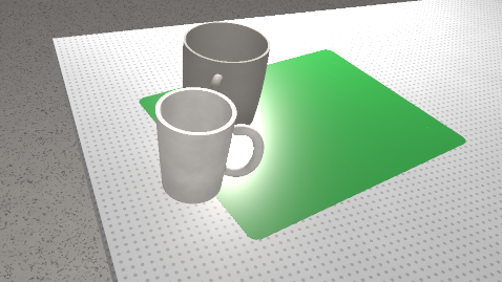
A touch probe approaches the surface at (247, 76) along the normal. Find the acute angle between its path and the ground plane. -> around 1 degree
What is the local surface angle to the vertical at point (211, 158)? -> around 4 degrees
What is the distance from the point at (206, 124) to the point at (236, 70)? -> around 6.6 cm
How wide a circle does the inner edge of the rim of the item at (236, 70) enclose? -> around 9.0 cm
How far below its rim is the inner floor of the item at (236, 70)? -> around 9.5 cm
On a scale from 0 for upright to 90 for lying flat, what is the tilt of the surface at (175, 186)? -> around 4 degrees
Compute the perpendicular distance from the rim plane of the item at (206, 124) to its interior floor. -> around 8.9 cm
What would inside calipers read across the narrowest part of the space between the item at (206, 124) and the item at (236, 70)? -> around 1.0 cm
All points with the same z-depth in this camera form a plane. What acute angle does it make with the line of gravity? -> around 39 degrees
